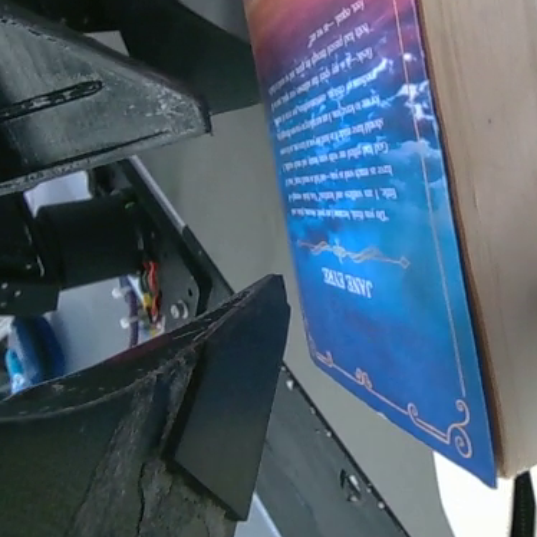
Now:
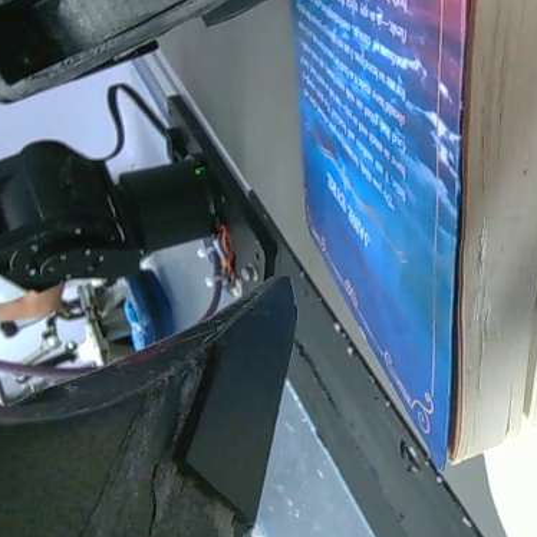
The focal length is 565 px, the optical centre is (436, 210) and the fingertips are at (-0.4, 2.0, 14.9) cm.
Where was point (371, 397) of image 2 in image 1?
[310, 429]
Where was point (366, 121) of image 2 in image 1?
[351, 162]
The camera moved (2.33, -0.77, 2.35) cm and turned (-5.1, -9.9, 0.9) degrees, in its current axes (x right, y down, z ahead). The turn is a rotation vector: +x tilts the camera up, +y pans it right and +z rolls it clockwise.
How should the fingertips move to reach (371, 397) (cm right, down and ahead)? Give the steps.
Same point in image 1: (310, 429)
Lens distortion: small
Corrected for the turn = (310, 429) rotated by (5.1, 9.9, -0.9) degrees = (415, 370)
Shift in x = 415 − 371 = 44 px
Pixels from centre = 415 − 436 = -21 px
Depth = (focal length × move right − pixels from centre × move ahead) ÷ shift = (565 × 2.33 − (-21) × 2.35) ÷ 44 = (1316.45 − (-49.35)) ÷ 44 = 1365.8 ÷ 44 = 31.0 cm
Right of the camera = (x − centre x) × depth ÷ focal length = (371 − 436) × 31.0 ÷ 565 = -3.6 cm
Down from the camera = (y − centre y) × depth ÷ focal length = (397 − 210) × 31.0 ÷ 565 = 10.3 cm
From the fingertips = (right, down, depth) − fingertips = (-3.6, 10.3, 31.0) − (-0.4, 2.0, 14.9) = (-3.2, 8.3, 16.1) cm
Between the fingers? no
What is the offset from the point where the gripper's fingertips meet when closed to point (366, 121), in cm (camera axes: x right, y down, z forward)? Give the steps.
Same point in image 1: (351, 162)
Lens distortion: small
Corrected for the turn = (351, 162) rotated by (5.1, 9.9, -0.9) degrees = (448, 112)
Shift in x = 448 − 366 = 82 px
Pixels from centre = 448 − 436 = 12 px
Depth = (focal length × move right − pixels from centre × move ahead) ÷ shift = (565 × 2.33 − 12 × 2.35) ÷ 82 = (1316.45 − 28.2) ÷ 82 = 1288.25 ÷ 82 = 15.7 cm
Right of the camera = (x − centre x) × depth ÷ focal length = (366 − 436) × 15.7 ÷ 565 = -1.9 cm
Down from the camera = (y − centre y) × depth ÷ focal length = (121 − 210) × 15.7 ÷ 565 = -2.5 cm
From the fingertips = (right, down, depth) − fingertips = (-1.9, -2.5, 15.7) − (-0.4, 2.0, 14.9) = (-1.5, -4.5, 0.8) cm
Between the fingers? no
